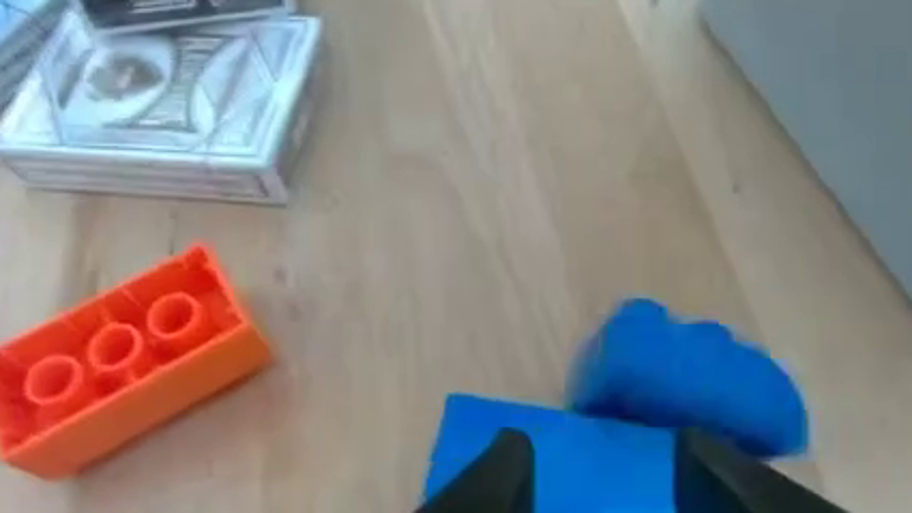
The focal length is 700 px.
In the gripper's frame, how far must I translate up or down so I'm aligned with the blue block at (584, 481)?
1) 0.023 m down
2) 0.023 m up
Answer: 1
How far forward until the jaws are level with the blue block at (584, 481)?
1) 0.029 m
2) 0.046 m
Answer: 1
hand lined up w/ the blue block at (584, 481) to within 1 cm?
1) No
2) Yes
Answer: 1
